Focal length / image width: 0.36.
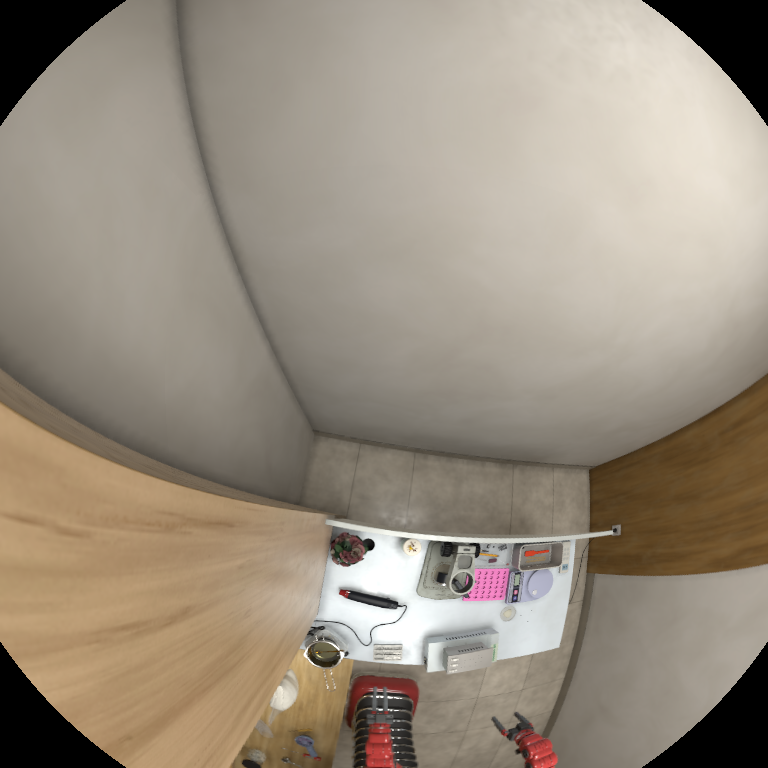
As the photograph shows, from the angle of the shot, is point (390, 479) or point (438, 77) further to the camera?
point (390, 479)

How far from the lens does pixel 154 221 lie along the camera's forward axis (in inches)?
12.74

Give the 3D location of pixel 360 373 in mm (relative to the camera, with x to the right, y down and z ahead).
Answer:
(-92, -41, 1085)

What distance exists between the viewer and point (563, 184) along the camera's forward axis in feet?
1.12

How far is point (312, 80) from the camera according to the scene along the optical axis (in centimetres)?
24.6

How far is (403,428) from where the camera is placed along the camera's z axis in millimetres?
1569

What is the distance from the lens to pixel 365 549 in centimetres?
92.6

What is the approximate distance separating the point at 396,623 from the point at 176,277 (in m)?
1.37

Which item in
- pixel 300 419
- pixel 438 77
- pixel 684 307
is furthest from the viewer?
pixel 300 419

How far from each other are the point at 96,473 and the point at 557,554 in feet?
4.88

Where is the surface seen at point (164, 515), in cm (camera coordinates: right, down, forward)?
(-13.8, 8.3, 12.3)

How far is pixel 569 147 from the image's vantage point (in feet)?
0.90

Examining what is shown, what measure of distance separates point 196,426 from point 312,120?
0.73 meters

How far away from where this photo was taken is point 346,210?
492 millimetres

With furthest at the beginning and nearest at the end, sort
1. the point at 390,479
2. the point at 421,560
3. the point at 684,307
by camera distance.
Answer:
the point at 390,479, the point at 421,560, the point at 684,307

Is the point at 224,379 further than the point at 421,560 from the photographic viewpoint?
No

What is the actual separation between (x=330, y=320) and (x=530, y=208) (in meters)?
0.62

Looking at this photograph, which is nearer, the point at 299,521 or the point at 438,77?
the point at 438,77

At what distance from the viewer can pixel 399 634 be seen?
0.82m

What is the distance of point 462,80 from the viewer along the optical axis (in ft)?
0.75

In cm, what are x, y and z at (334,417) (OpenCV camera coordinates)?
(-28.7, 19.4, 159.0)

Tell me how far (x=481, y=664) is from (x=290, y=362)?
147.3 centimetres

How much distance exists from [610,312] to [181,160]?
107.1 cm
